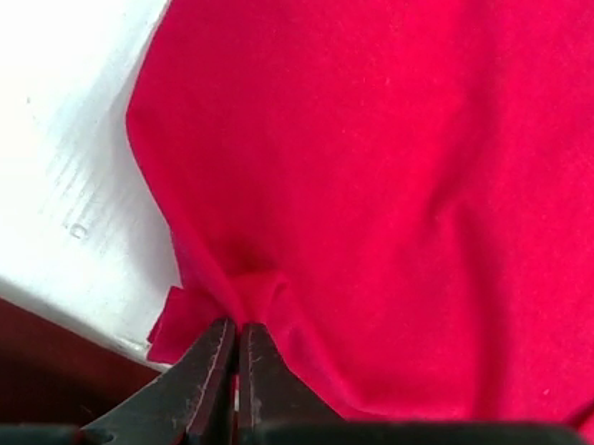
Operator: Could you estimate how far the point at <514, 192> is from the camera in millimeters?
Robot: 197 millimetres
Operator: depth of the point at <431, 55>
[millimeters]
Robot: 176 millimetres
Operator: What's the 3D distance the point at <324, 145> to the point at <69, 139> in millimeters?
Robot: 76 millimetres
